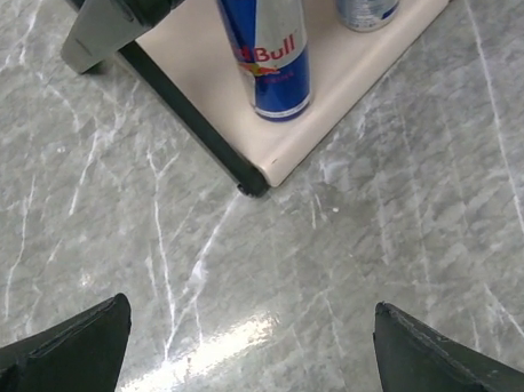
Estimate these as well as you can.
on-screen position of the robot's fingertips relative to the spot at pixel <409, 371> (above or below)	above
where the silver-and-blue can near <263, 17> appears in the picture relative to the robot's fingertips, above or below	above
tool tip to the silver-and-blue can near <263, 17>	7.4in
